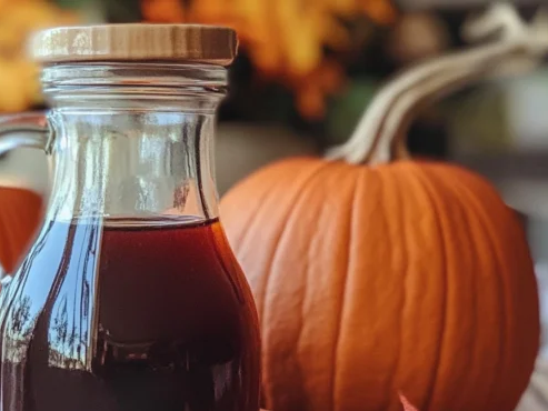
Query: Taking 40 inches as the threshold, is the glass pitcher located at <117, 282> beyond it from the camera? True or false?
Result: false
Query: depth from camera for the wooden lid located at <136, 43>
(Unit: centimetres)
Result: I'd say 53 centimetres.
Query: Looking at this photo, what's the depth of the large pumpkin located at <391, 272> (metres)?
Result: It's 0.64 metres away.
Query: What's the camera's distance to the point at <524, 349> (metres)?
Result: That's 0.66 metres.
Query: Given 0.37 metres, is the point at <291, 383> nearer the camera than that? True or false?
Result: false
